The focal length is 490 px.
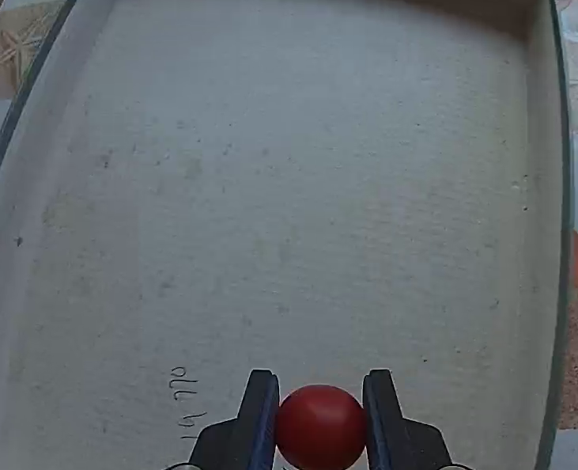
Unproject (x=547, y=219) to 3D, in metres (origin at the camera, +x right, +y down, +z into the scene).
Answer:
(0.096, -0.007, 0.163)

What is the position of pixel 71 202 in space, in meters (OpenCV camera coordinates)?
(-0.089, -0.014, 0.186)

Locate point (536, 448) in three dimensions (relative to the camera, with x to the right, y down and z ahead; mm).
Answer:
(79, 68, 132)

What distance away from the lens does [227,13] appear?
0.690 ft

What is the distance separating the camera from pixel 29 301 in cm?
17.6

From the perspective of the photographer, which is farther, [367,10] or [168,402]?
[367,10]

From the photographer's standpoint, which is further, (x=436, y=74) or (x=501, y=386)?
(x=436, y=74)

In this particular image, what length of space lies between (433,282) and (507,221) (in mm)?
42

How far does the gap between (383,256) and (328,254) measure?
0.020 meters

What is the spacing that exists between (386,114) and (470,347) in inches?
3.88

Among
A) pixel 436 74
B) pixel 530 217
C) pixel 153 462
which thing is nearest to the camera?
pixel 153 462

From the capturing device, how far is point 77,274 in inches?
7.00

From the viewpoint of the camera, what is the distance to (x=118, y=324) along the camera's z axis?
0.172 metres

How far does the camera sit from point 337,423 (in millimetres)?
106

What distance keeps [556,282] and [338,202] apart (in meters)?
0.085

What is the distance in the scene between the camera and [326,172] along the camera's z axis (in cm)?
18.6

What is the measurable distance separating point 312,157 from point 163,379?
10.1cm

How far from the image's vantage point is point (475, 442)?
0.159m

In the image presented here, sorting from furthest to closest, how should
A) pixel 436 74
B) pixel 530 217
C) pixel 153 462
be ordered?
1. pixel 436 74
2. pixel 530 217
3. pixel 153 462

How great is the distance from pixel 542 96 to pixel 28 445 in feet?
0.836

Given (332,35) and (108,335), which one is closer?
(108,335)

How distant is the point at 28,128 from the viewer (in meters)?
0.175

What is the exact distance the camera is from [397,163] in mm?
187
